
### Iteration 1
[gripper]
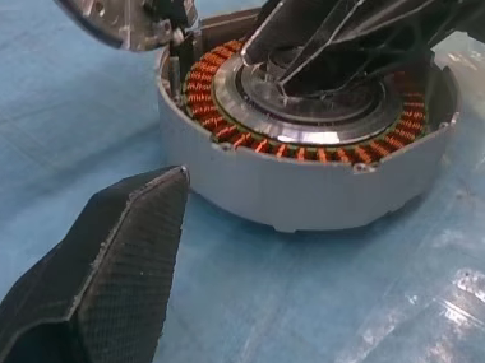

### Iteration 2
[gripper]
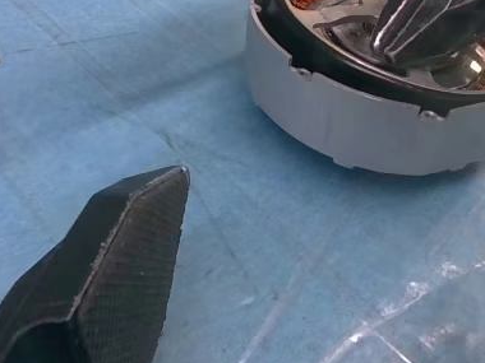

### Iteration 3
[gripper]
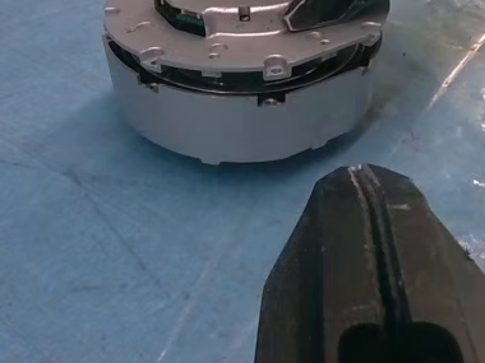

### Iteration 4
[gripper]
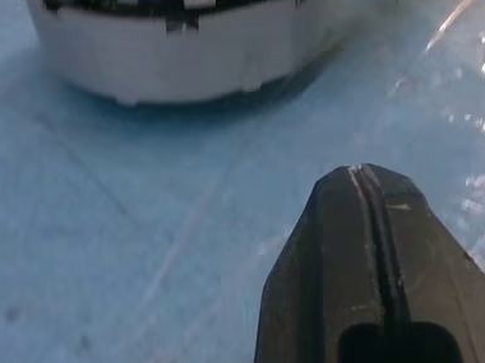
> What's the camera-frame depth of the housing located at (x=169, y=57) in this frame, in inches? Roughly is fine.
5
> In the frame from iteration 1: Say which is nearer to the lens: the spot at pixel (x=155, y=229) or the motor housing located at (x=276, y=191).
spot at pixel (x=155, y=229)
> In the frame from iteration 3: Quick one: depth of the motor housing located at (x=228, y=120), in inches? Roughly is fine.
6
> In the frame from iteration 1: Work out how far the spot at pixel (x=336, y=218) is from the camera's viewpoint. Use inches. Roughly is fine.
5
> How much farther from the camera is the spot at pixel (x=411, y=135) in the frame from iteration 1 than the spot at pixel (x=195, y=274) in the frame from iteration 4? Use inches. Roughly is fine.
1
